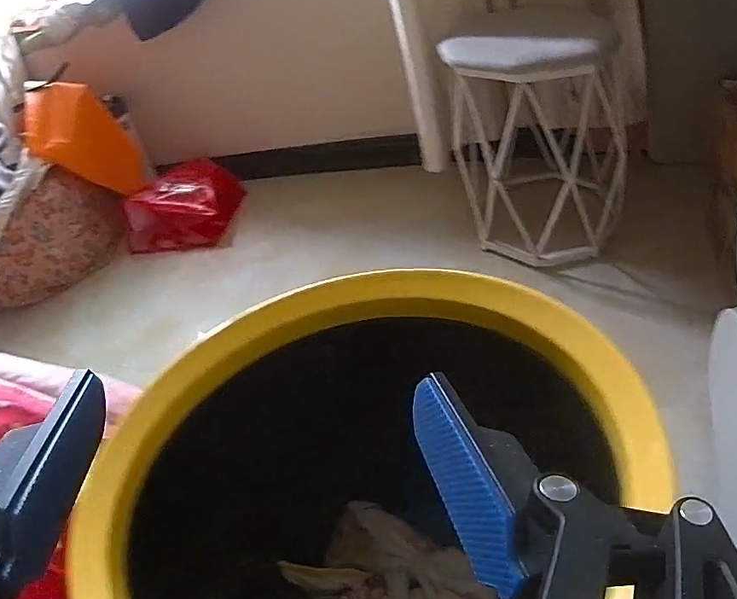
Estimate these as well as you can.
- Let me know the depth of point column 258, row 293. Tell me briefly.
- The range from the camera to point column 258, row 293 is 1.199m.
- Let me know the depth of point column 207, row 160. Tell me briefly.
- The range from the camera to point column 207, row 160 is 1.525m.
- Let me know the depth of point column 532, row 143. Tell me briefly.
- The range from the camera to point column 532, row 143 is 1.247m.
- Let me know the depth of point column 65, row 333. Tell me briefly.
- The range from the camera to point column 65, row 333 is 1.228m.
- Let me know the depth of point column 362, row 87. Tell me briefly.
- The range from the camera to point column 362, row 87 is 1.316m.
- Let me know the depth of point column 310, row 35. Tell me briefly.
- The range from the camera to point column 310, row 35 is 1.228m.
